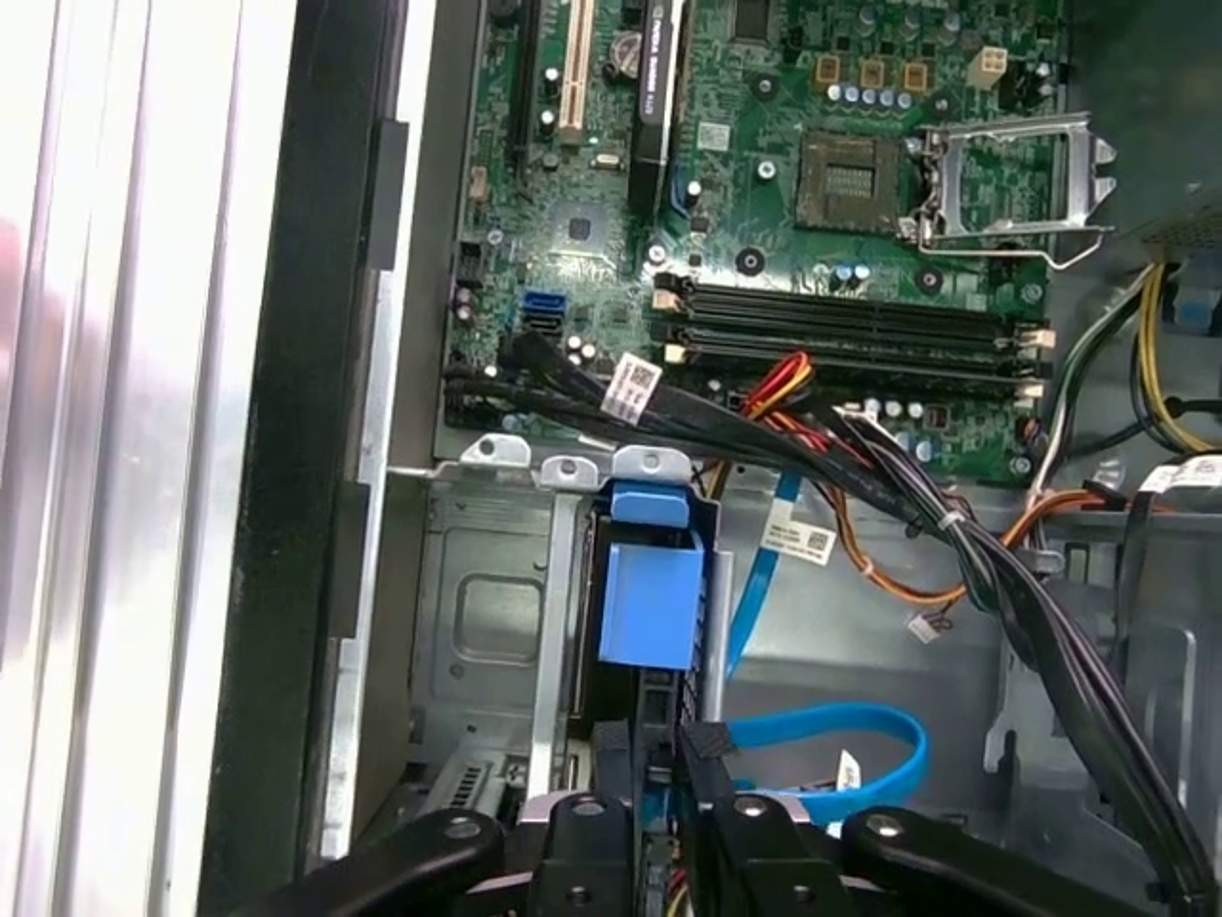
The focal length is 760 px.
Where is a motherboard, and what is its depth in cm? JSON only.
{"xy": [707, 180], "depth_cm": 31.2}
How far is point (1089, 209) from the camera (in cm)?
28.7
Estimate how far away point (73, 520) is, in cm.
32.1
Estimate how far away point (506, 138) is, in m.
0.309
